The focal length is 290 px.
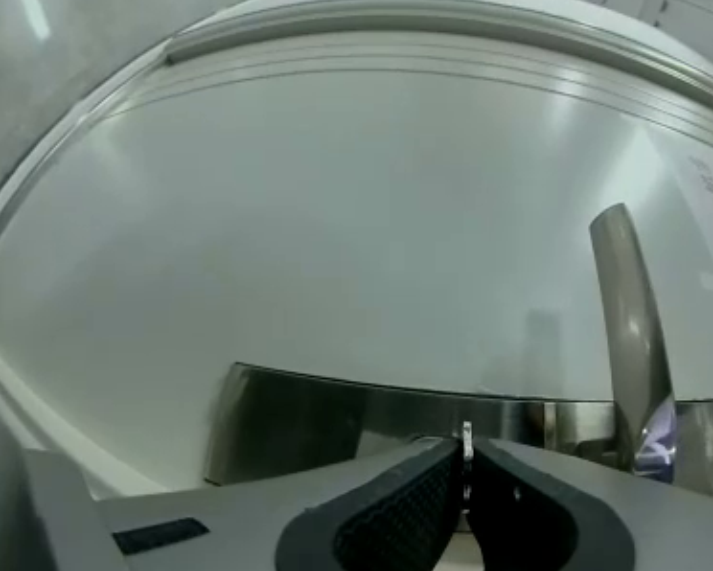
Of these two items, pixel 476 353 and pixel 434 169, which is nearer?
pixel 476 353

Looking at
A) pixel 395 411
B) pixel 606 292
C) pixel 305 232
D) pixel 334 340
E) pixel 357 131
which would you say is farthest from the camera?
pixel 357 131

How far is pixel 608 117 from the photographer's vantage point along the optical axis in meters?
0.262

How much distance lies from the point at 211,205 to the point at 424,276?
20.9cm

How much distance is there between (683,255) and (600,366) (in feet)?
0.512

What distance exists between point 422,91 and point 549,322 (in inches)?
12.92

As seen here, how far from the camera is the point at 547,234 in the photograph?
18.3 centimetres

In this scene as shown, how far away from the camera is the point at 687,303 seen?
0.125 m

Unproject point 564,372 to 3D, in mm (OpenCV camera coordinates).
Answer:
(116, 51, 131)

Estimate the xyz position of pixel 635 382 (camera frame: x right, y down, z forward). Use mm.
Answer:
(106, 39, 75)

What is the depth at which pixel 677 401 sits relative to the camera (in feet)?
0.317

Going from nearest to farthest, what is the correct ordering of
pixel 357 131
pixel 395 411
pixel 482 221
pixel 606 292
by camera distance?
pixel 606 292, pixel 395 411, pixel 482 221, pixel 357 131

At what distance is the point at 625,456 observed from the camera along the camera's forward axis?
71mm

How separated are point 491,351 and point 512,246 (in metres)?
0.083

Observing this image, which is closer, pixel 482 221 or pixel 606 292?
pixel 606 292

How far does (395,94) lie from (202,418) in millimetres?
376

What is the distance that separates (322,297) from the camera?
192 mm

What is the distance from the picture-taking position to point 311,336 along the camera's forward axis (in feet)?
0.587

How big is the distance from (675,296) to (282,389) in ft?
0.930

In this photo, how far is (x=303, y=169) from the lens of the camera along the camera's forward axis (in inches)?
10.64

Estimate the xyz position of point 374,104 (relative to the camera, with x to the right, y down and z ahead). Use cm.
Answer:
(1.0, -21.4, 32.0)

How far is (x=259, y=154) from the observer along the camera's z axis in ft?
0.988

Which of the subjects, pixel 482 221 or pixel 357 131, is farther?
pixel 357 131
